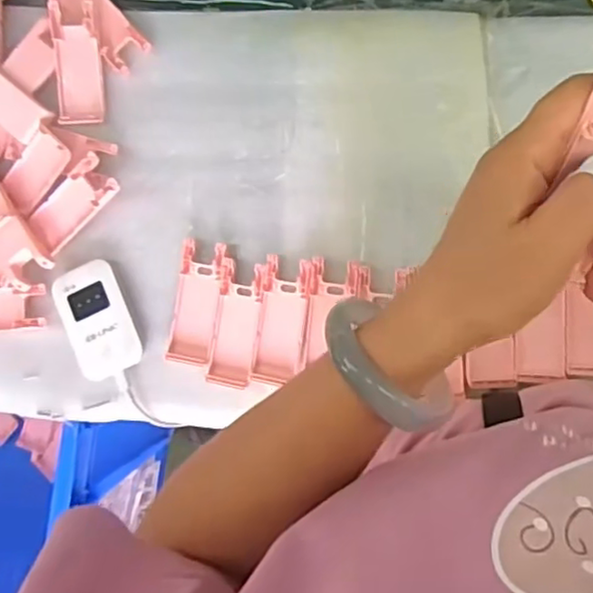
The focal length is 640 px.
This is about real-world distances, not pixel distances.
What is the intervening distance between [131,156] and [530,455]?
0.433 meters

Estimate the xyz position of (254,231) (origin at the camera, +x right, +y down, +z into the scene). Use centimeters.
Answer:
(-3.5, -5.7, 54.7)

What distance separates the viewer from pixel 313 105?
52.0 centimetres

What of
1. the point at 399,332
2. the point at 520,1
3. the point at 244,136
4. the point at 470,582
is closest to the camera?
the point at 470,582

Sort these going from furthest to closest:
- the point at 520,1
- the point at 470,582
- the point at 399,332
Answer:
the point at 520,1, the point at 399,332, the point at 470,582

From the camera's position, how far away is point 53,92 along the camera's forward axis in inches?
22.66

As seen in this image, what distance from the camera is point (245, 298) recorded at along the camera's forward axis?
0.551 metres

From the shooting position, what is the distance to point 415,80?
1.633 feet

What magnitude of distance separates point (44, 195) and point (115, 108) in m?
0.098

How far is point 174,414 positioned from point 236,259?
15.3 centimetres

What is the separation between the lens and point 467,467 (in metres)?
0.273

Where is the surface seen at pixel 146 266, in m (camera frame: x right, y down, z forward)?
(-0.128, -0.029, 0.575)

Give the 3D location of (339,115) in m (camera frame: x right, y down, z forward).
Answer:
(0.036, -0.151, 0.515)

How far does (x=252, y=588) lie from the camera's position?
0.812 ft

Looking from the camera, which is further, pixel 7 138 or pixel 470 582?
pixel 7 138

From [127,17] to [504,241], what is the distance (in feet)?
1.488

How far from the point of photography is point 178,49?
553 mm

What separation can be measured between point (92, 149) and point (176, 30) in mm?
128

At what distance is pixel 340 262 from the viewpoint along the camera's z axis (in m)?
0.525

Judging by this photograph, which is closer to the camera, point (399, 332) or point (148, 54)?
point (399, 332)

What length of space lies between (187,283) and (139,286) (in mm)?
45

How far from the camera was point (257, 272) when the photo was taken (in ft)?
1.760

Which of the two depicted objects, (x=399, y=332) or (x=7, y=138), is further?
(x=7, y=138)
